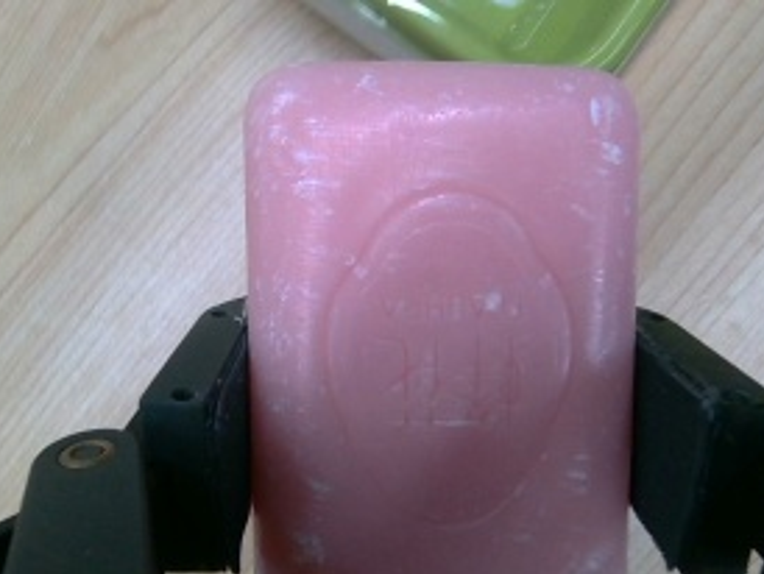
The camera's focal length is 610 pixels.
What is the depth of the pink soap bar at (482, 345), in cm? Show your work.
Real span ≈ 4.4 cm
Edges: (252, 345), (631, 345)
Span in pixels = 631 − 252 = 379 px
Depth = focal length × real span ÷ span in pixels = 610 × 4.4 ÷ 379 = 7.1 cm
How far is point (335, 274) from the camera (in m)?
0.066
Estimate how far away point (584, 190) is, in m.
0.066
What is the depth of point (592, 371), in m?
0.068
